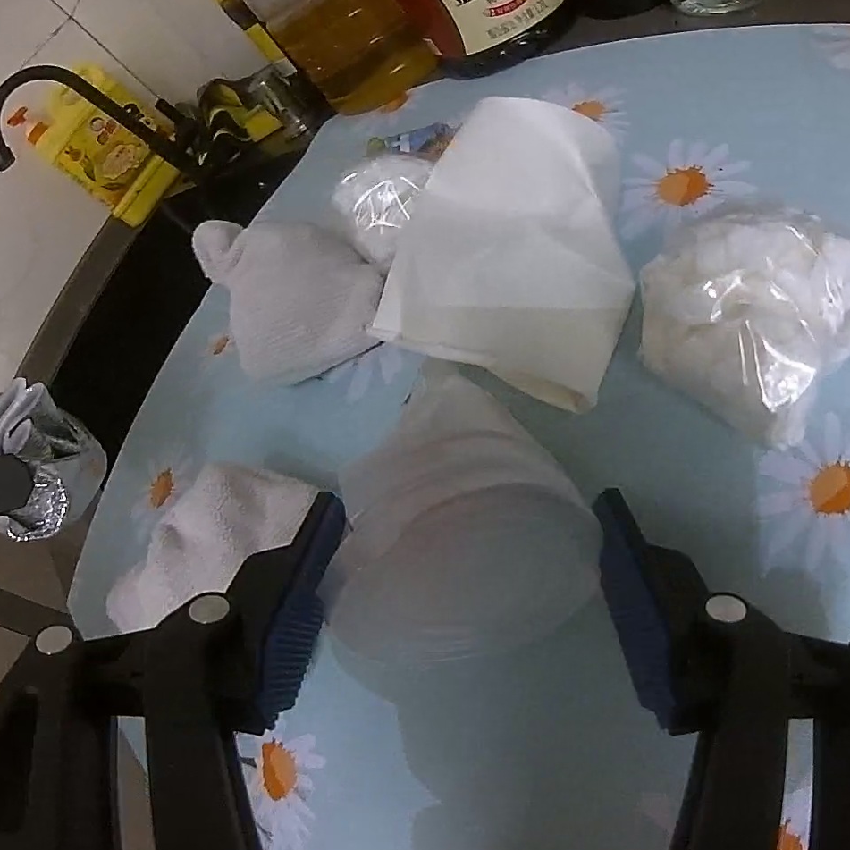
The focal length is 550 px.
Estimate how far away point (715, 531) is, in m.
0.118
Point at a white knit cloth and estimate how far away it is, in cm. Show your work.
Location: (302, 290)
Endpoints: (230, 311), (361, 257)
Apparent size = sqrt((361 - 230)^2 + (311 - 257)^2) = 142 px
Actual size: about 5.8 cm
Depth = focal length * actual size / apparent size = 550 * 5.8 / 142 = 22.5 cm
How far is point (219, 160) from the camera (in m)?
0.524
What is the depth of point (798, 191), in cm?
14.9
